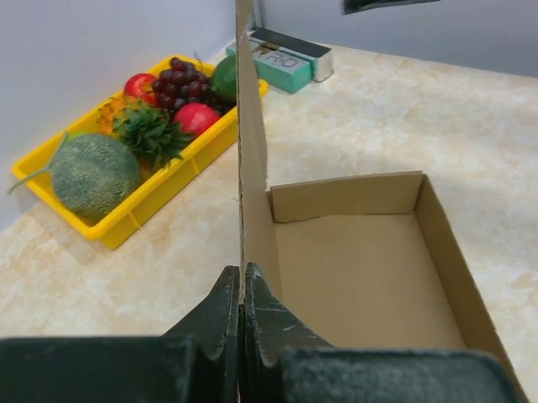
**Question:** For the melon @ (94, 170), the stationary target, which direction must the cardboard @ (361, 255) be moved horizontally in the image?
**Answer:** left

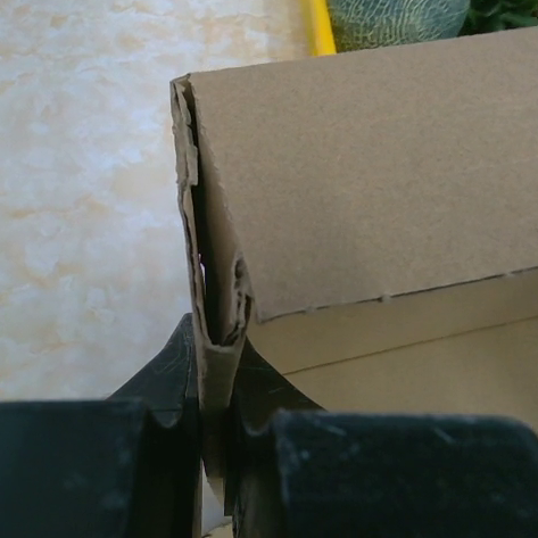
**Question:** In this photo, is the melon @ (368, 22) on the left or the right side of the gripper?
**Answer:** right

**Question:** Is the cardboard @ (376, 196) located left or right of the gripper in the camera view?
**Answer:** right

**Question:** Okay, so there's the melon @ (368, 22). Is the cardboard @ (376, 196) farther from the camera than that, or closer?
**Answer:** closer

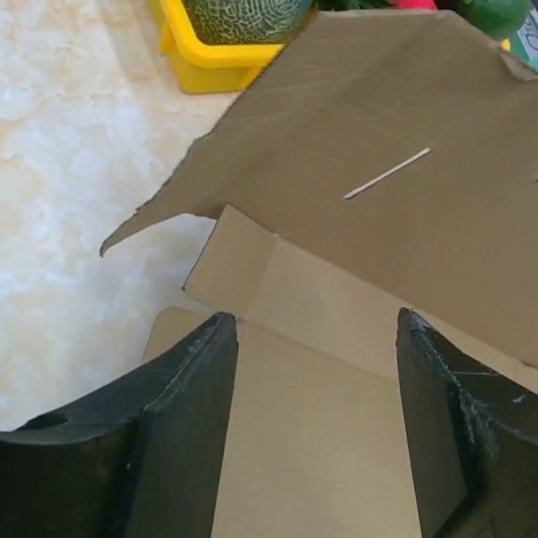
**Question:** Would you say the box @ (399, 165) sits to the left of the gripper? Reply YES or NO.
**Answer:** NO.

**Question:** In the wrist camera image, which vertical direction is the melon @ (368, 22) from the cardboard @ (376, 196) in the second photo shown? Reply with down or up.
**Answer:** up

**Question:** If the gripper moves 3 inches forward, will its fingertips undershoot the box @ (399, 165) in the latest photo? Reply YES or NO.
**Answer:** YES.

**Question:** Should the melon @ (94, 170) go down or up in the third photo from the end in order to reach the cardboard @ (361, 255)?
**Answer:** down

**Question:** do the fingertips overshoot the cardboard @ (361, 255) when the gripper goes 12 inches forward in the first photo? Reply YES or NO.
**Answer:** YES.

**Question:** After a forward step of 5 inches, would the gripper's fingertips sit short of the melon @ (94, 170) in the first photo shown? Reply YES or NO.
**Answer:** YES.

